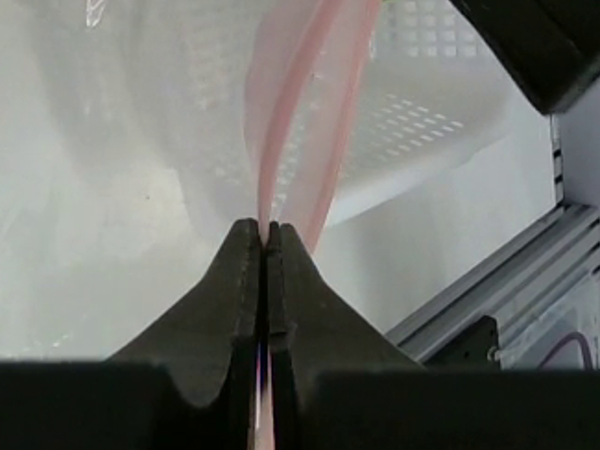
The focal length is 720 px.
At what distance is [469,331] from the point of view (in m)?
0.66

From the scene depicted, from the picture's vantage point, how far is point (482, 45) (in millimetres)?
455

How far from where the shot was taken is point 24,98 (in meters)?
0.35

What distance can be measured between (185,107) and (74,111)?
68 mm

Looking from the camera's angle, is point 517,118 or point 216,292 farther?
point 517,118

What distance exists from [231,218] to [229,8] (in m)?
0.13

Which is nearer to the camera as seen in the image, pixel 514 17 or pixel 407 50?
pixel 514 17

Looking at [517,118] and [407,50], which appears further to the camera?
[517,118]

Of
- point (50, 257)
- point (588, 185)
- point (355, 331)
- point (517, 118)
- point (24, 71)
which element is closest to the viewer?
point (355, 331)

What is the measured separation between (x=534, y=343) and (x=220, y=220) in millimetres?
440

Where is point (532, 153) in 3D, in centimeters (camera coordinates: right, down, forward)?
(22.2, -6.9, 69.0)

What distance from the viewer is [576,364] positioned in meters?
0.84

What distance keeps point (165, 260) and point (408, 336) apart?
0.26 m

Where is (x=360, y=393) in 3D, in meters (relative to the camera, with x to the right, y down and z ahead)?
(0.003, 0.008, 0.035)

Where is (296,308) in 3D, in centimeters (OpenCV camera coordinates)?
(-0.1, 1.1, 9.8)

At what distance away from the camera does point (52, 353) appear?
15.79 inches

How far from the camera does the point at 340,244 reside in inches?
21.12

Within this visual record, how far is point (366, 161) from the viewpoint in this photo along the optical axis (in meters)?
0.41

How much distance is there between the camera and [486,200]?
0.65m

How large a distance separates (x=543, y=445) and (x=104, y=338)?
410 millimetres

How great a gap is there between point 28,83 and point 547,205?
0.54 metres

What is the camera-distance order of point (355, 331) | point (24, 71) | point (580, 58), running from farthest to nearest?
point (24, 71) → point (580, 58) → point (355, 331)

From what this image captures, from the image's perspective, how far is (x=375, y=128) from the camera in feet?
1.47
